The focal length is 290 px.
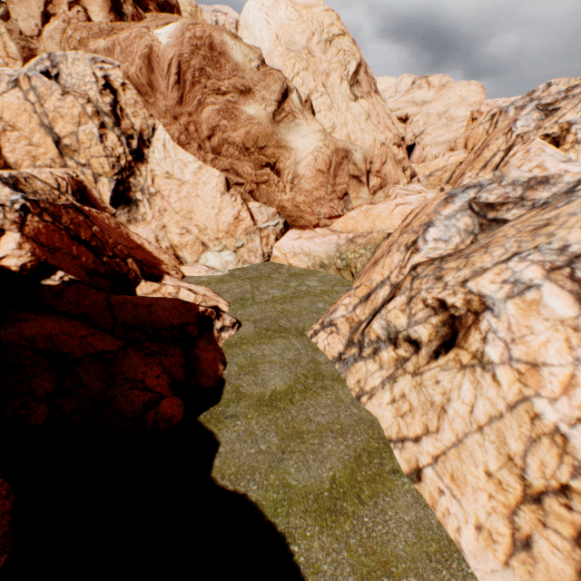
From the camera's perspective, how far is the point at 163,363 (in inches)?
352

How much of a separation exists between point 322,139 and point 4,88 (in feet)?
61.5

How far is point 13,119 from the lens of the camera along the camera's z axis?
16266 millimetres

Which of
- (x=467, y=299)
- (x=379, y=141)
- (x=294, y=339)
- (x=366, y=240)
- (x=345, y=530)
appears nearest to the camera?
(x=345, y=530)

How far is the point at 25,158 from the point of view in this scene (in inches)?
658

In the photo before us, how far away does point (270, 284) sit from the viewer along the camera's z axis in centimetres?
1670

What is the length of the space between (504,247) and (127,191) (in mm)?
19646

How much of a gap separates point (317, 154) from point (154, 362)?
17.8 m

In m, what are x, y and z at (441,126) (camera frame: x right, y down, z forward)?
(27.12, -29.40, 52.12)

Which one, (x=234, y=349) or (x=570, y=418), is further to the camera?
(x=234, y=349)

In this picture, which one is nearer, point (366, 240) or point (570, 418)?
point (570, 418)

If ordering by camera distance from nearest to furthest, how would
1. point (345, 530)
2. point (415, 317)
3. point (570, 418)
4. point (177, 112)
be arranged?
point (570, 418) → point (345, 530) → point (415, 317) → point (177, 112)

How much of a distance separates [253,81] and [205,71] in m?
3.08

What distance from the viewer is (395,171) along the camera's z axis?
27109 mm

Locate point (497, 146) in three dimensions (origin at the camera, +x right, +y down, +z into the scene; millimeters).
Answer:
(19473, -13567, 27391)

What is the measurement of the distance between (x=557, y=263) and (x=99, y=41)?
28.4m

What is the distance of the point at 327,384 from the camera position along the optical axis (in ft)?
31.3

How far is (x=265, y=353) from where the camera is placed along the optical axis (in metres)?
10.6

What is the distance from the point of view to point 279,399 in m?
8.66

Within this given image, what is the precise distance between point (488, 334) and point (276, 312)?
8.98m

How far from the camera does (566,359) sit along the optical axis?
5164 millimetres

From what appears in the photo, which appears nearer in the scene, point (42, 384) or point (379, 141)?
point (42, 384)

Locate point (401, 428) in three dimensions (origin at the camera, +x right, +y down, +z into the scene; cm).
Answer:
(290, 359, 757)
